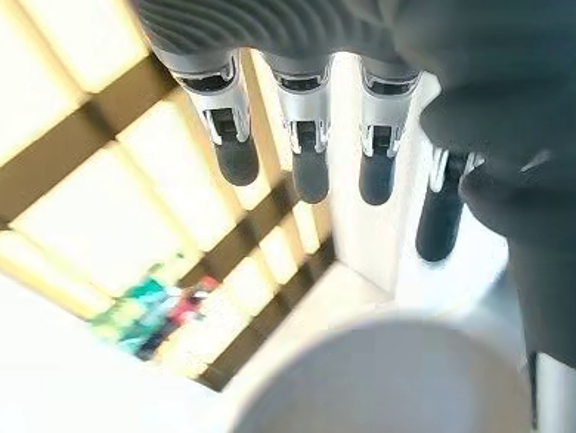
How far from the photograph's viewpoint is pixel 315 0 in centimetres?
6.9

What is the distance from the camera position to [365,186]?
186mm

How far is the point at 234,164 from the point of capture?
168 mm

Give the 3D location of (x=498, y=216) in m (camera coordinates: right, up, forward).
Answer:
(0.029, 0.000, 0.062)

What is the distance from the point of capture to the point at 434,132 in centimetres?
6.5

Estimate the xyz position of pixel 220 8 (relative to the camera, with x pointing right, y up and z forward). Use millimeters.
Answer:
(-10, 32, 80)

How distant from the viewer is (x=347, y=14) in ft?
0.233

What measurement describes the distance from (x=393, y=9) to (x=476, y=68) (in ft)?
0.041

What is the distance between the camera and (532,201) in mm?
59

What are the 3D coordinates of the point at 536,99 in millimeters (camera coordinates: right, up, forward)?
(28, 13, 53)

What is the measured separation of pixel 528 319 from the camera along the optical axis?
0.242 ft

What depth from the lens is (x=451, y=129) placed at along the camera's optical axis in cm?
6.2

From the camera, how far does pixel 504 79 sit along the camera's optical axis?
0.054 meters
